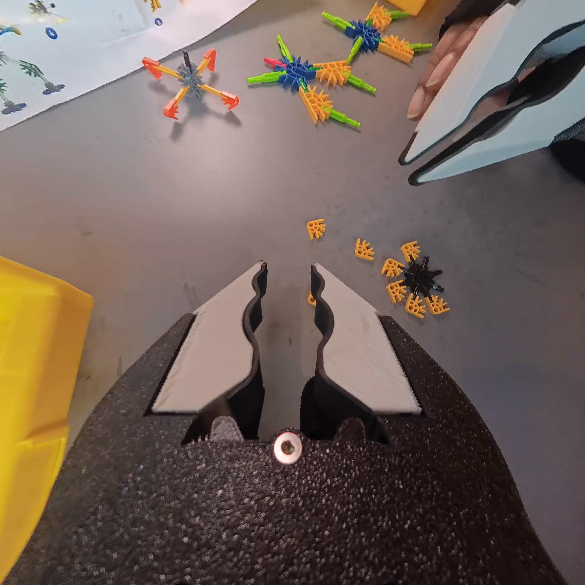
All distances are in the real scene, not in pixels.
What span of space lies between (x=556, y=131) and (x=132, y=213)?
9.85 inches

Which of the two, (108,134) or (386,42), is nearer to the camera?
(108,134)

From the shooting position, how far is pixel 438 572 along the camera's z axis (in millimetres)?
38

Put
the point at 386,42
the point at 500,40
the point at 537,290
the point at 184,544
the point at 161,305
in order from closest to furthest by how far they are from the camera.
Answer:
the point at 184,544 < the point at 500,40 < the point at 161,305 < the point at 537,290 < the point at 386,42

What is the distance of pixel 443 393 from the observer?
0.068m

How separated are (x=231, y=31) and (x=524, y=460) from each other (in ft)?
1.414

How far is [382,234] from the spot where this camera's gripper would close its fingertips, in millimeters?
94

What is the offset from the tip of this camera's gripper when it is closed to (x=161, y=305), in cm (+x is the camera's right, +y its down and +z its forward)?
(-8.6, 2.3, 0.7)

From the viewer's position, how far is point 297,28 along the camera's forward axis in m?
0.251

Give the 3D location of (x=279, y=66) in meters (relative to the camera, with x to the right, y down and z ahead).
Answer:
(-0.012, -0.208, 0.225)

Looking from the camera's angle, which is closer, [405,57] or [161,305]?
[161,305]

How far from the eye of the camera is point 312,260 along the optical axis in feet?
0.607

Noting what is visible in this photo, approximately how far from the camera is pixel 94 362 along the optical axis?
146mm

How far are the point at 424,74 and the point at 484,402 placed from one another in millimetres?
220

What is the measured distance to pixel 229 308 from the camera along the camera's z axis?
99mm

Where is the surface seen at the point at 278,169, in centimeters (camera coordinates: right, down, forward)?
(-1.1, -10.1, 20.3)

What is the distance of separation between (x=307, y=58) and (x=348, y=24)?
6.3 cm

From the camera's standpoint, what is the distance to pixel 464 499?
0.148ft

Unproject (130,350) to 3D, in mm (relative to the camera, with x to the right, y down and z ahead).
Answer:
(-99, 36, 150)

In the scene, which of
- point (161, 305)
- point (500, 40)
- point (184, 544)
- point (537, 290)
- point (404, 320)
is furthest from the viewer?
point (537, 290)

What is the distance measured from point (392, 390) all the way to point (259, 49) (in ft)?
1.034

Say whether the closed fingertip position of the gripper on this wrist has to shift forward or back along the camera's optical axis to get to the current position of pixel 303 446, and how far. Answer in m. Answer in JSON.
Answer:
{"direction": "back", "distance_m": 0.100}

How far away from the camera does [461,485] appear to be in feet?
0.163

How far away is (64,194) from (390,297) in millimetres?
243

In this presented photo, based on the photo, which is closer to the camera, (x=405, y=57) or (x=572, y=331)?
(x=572, y=331)

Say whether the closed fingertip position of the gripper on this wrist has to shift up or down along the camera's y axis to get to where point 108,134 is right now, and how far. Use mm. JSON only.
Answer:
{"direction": "up", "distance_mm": 106}

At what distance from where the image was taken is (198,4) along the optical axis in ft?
0.737
